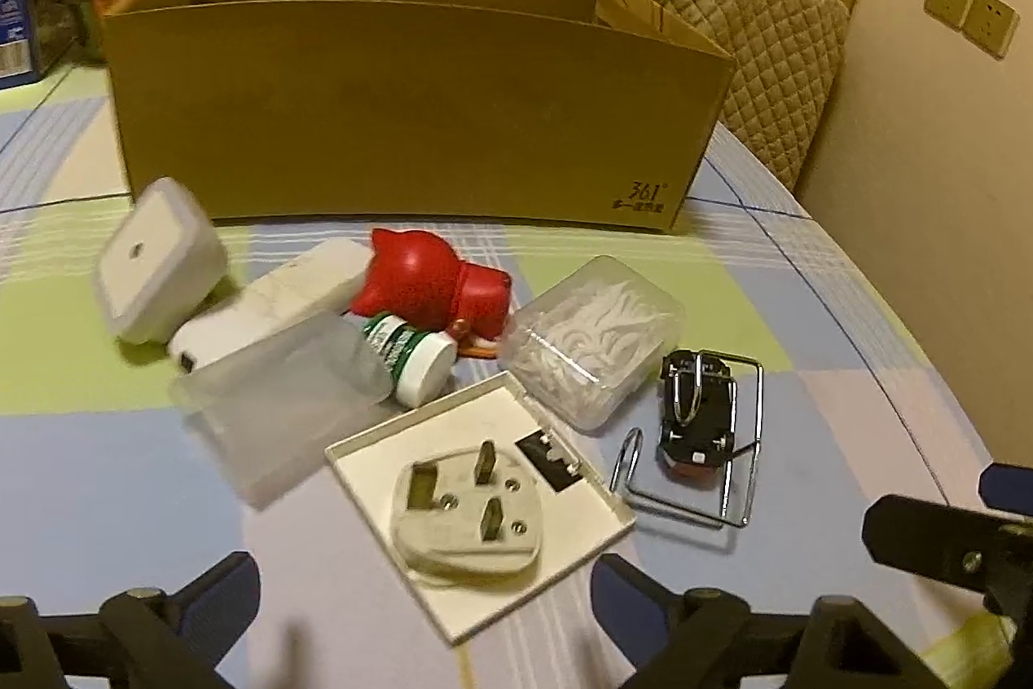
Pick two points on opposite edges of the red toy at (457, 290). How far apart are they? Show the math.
True size ≈ 6.2 cm
Opposite edges: (369, 267), (509, 304)
Size in the image = √((509 − 369)² + (304 − 267)²) = 145 px
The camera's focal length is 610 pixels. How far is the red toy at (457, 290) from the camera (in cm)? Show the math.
Depth = focal length × true size / size in the image = 610 × 6.2 / 145 = 26.1 cm
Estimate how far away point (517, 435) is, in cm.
24.9
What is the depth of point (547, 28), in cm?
24.5
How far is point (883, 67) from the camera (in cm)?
64.7
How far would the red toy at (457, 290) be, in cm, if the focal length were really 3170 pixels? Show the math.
Depth = focal length × true size / size in the image = 3170 × 6.2 / 145 = 135.5 cm
